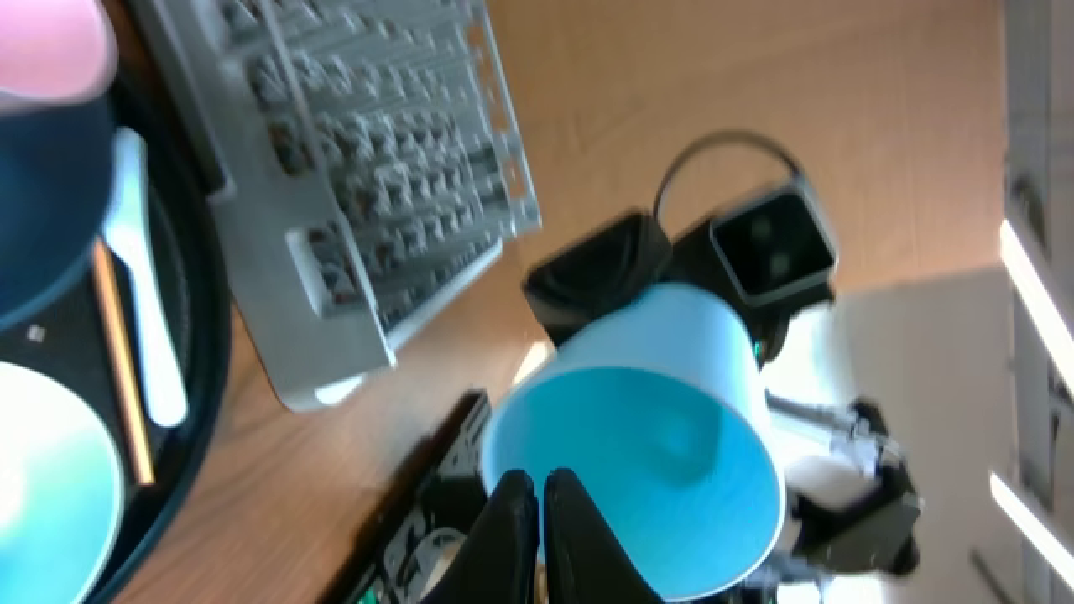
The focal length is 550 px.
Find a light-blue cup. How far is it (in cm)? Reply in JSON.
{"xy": [640, 411], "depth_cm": 16.7}
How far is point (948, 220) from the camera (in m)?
0.861
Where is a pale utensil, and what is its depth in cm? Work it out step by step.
Position in the image: (128, 212)
Edges: (115, 137), (163, 425)
Span in the image = √((163 - 115)² + (425 - 137)²) = 292 px
Real span ≈ 17.0 cm
Depth = focal length · real span / span in the image = 550 · 17.0 / 292 = 32.0 cm
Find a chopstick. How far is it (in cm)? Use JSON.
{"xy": [106, 284], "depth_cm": 29.3}
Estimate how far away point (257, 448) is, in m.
0.384
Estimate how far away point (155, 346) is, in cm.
31.3
